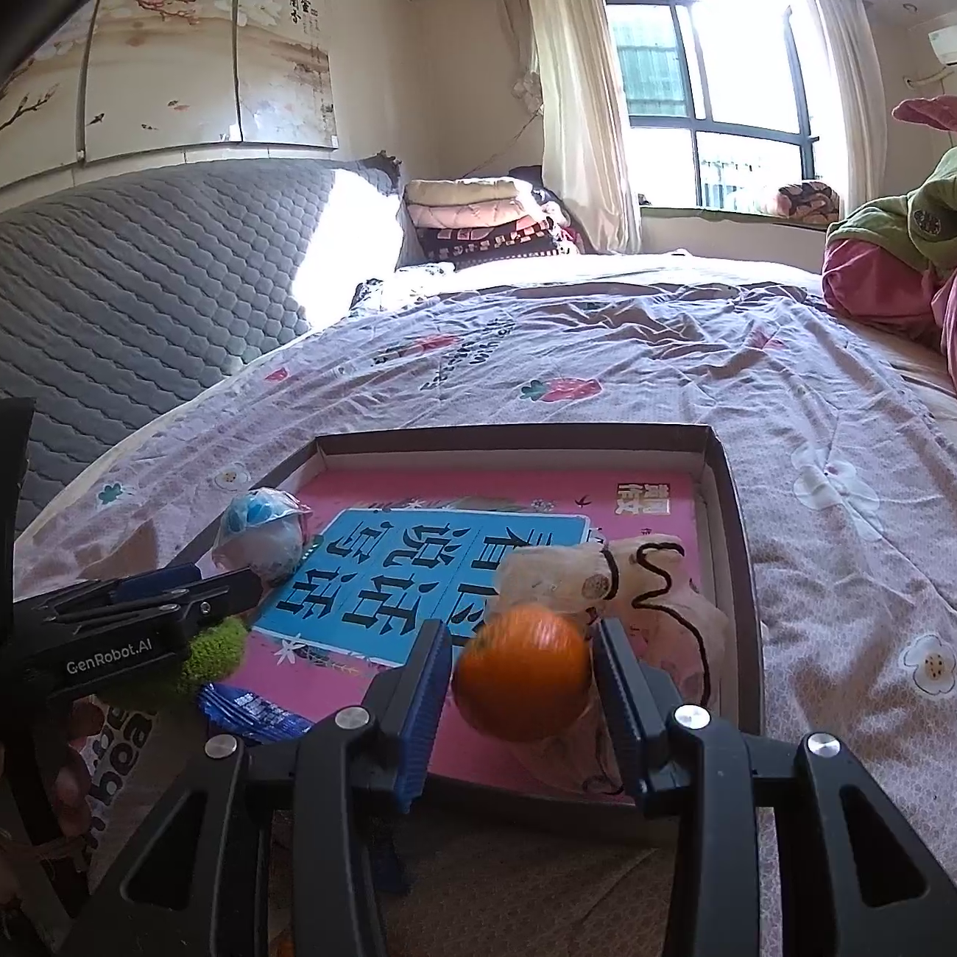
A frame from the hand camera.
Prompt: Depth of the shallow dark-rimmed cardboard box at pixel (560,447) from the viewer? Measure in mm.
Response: 293 mm

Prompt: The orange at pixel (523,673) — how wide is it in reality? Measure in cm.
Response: 3.3 cm

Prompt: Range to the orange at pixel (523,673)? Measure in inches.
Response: 3.9 in

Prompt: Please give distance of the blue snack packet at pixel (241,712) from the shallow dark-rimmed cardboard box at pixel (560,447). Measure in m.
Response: 0.239 m

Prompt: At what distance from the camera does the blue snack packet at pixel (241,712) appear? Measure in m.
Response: 0.107 m

